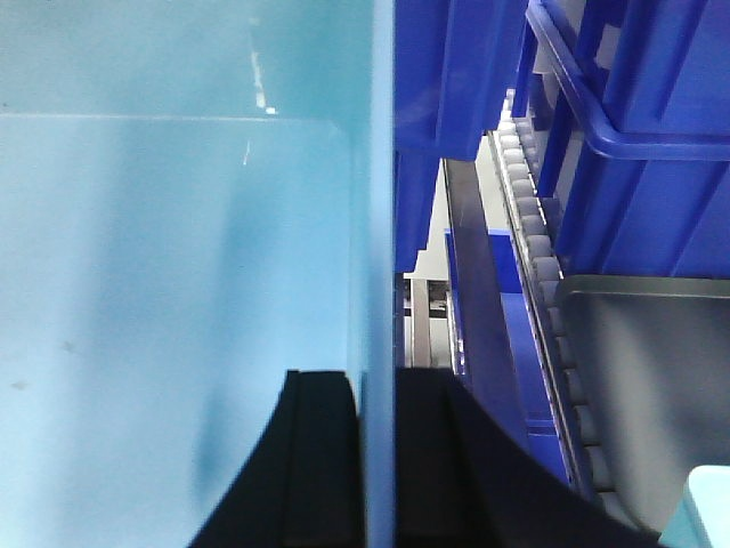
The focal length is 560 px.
* **Euclidean distance the surface at [184, 247] to the surface at [657, 437]:** 0.38 metres
* **Euclidean distance the surface at [688, 370] to the surface at [242, 394]:** 0.42 metres
* **Euclidean distance the surface at [654, 38] to the surface at [228, 461]:** 0.40 metres
* **the surface at [688, 370]/the surface at [121, 190] closer to camera:** the surface at [121, 190]
* **the surface at [242, 394] camera range:** 0.18 metres
* **farthest of the surface at [228, 461] and the surface at [654, 38]:** the surface at [654, 38]
